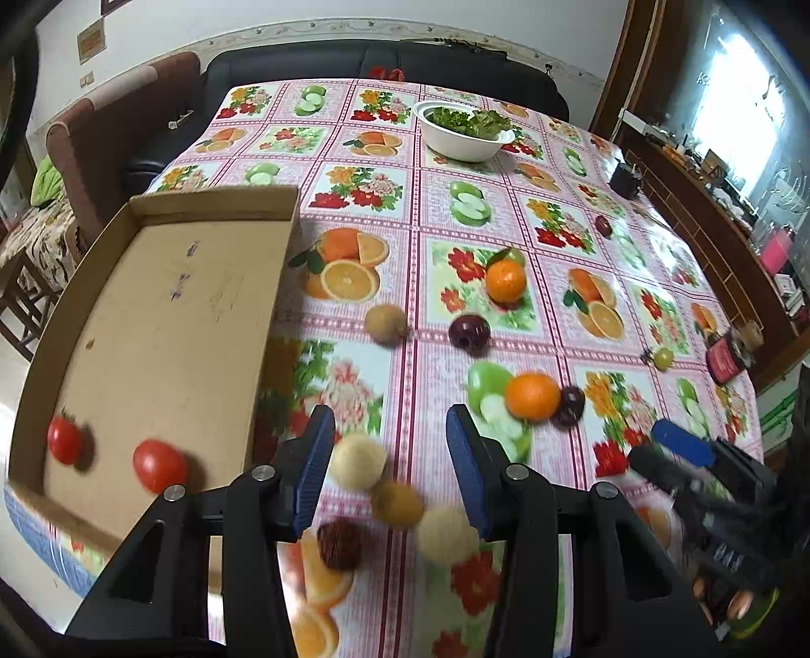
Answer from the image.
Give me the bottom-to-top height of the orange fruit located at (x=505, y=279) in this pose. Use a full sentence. As it sits, the orange fruit located at (x=505, y=279) is 0.029 m tall.
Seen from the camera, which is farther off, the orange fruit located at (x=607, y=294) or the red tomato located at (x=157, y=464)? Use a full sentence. Of the orange fruit located at (x=607, y=294) and the red tomato located at (x=157, y=464), the more remote from the camera is the orange fruit.
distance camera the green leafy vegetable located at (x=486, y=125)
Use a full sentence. The depth of the green leafy vegetable located at (x=486, y=125) is 0.349 m.
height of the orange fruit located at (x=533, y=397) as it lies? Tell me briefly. The orange fruit located at (x=533, y=397) stands 0.030 m high.
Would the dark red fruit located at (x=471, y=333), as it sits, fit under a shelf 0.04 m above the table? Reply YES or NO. YES.
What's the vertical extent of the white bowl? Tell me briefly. As it sits, the white bowl is 0.055 m tall.
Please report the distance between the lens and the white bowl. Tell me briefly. The white bowl sits 0.346 m from the camera.
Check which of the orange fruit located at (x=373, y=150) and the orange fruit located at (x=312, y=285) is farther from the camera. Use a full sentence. In this photo, of the orange fruit located at (x=373, y=150) and the orange fruit located at (x=312, y=285), the more distant one is the orange fruit located at (x=373, y=150).
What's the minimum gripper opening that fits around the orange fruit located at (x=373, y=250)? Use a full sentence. A grasp on the orange fruit located at (x=373, y=250) requires a jaw opening of about 0.027 m.
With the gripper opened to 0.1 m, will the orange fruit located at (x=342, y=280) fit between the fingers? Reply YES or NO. YES.
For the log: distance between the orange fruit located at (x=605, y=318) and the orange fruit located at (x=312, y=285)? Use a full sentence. From the orange fruit located at (x=605, y=318) to the orange fruit located at (x=312, y=285) it is 0.272 m.
